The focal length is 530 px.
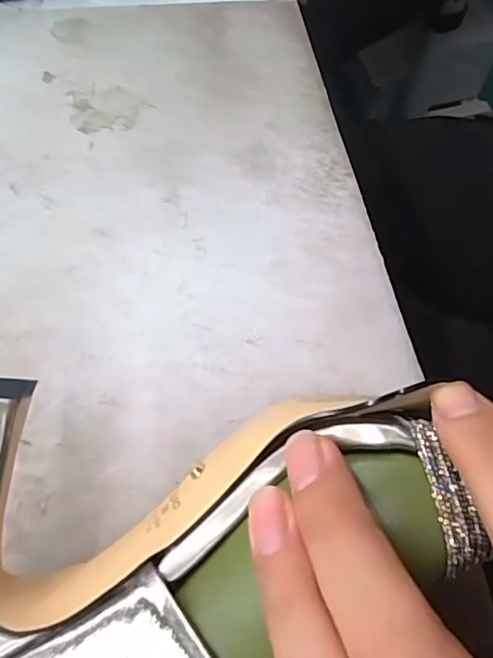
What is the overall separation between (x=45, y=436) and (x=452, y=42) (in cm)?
96.1

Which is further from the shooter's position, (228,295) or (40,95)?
(40,95)

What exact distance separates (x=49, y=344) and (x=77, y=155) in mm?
102

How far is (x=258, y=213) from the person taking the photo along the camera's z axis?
262mm

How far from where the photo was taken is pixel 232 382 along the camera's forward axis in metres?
0.24

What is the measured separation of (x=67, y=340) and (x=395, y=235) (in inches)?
11.74

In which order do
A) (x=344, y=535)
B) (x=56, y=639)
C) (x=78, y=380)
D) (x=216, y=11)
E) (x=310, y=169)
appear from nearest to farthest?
(x=344, y=535) → (x=56, y=639) → (x=78, y=380) → (x=310, y=169) → (x=216, y=11)

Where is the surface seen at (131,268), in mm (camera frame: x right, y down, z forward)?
(-54, -30, 254)

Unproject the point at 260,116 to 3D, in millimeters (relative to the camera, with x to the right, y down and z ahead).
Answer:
(8, -118, 279)

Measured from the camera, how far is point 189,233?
259 millimetres

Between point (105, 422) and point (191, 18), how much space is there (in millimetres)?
239

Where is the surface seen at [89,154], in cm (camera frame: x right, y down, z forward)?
(-8.3, -9.4, 27.5)

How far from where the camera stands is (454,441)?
13.9cm

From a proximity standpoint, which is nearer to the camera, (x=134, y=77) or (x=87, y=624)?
(x=87, y=624)

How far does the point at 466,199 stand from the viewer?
0.43m

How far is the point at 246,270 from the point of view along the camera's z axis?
0.830 feet

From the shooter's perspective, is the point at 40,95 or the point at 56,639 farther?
the point at 40,95

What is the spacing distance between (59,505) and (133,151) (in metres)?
0.17

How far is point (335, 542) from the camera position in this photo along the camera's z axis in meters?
0.13

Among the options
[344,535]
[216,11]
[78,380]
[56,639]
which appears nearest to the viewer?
[344,535]

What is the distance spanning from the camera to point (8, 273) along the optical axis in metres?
0.26

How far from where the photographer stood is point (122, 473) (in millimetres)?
230

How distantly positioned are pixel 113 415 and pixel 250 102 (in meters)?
0.18
